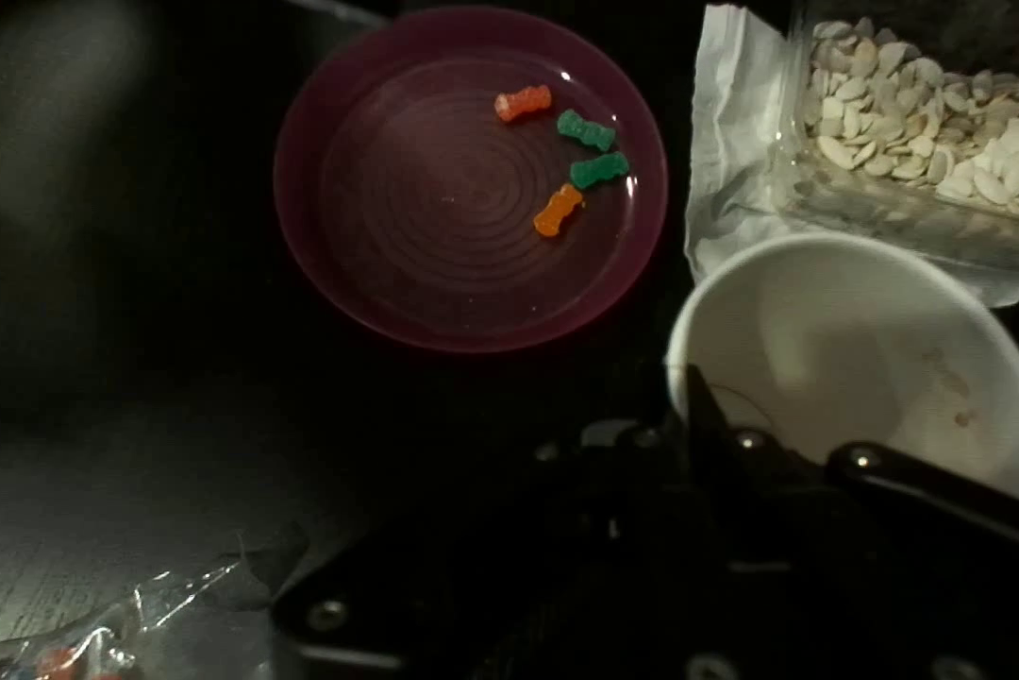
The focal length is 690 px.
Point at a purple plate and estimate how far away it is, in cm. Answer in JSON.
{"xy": [436, 273], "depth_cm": 33.1}
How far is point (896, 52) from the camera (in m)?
0.353
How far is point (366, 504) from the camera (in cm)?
29.8
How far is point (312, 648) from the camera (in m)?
0.080
